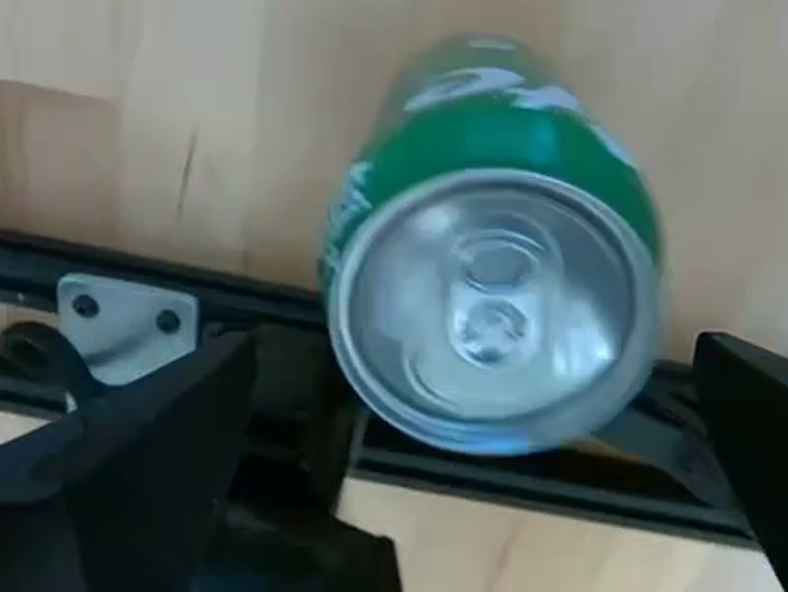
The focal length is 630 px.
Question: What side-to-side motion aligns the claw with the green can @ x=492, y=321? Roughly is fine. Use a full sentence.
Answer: The off-center distance of the green can @ x=492, y=321 from the gripper centerline is 5 mm to the right.

